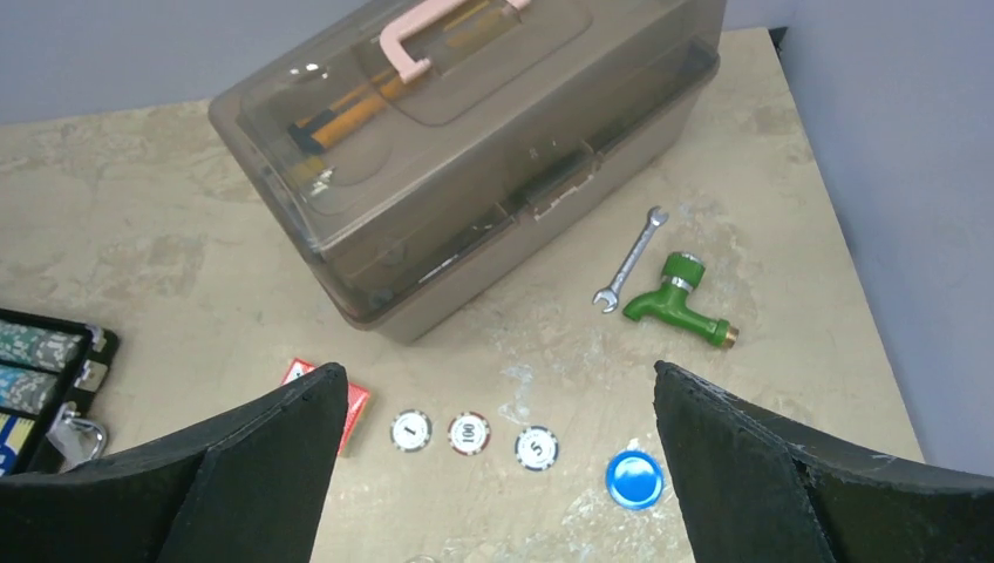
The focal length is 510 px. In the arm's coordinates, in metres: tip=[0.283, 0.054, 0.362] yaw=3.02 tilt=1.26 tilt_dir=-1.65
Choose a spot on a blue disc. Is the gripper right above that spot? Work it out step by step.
Blue disc: at (634, 480)
Spot straight below the gripper: (553, 482)
Offset right in the picture: about 0.072 m
Offset up in the picture: about 0.001 m
Picture right, in the arm's axes = (cos(yaw), sin(yaw)) = (cos(3.02), sin(3.02)) = (-0.993, 0.121)
Picture up, in the arm's axes = (-sin(yaw), cos(yaw)) = (-0.121, -0.993)
Move = offset right * picture right + offset up * picture up = 0.072 * (-0.993, 0.121) + 0.001 * (-0.121, -0.993) = (-0.072, 0.008) m
Target = tip + move = (0.283, 0.054) + (-0.072, 0.008) = (0.211, 0.062) m
Distance to move = sqrt((-0.072)^2 + 0.008^2) = 0.072 m
Lined up (within 0.02 m)? 0.072 >= 0.02, so no
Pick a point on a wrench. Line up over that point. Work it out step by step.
Wrench: at (630, 258)
Spot straight below the gripper: (553, 482)
Offset right in the picture: about 0.089 m
Offset up in the picture: about 0.218 m
Picture right, in the arm's axes = (cos(yaw), sin(yaw)) = (cos(3.02), sin(3.02)) = (-0.993, 0.121)
Picture up, in the arm's axes = (-sin(yaw), cos(yaw)) = (-0.121, -0.993)
Move = offset right * picture right + offset up * picture up = 0.089 * (-0.993, 0.121) + 0.218 * (-0.121, -0.993) = (-0.115, -0.206) m
Target = tip + move = (0.283, 0.054) + (-0.115, -0.206) = (0.168, -0.152) m
Distance to move = sqrt((-0.115)^2 + (-0.206)^2) = 0.236 m
Already lined up (within 0.02 m)? 0.236 >= 0.02, so no
